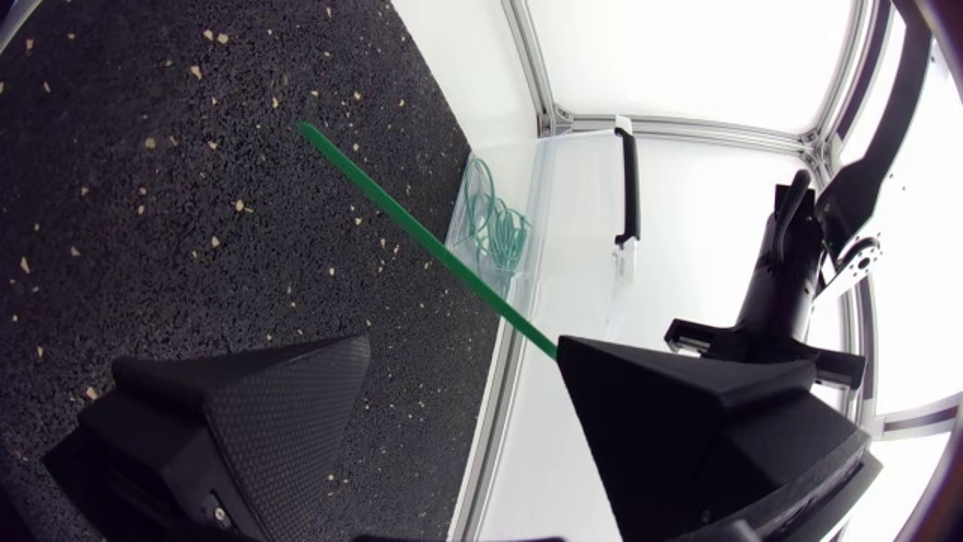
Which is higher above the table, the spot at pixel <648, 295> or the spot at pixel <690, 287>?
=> spot at pixel <690, 287>
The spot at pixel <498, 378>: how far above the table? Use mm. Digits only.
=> 0
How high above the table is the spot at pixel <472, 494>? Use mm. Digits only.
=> 0
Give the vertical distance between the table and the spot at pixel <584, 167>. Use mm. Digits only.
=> 136
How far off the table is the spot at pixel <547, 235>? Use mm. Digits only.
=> 105
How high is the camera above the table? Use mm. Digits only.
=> 155
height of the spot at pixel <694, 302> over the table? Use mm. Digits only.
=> 344
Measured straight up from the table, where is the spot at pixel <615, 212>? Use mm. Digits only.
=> 164
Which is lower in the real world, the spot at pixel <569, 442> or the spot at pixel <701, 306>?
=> spot at pixel <569, 442>
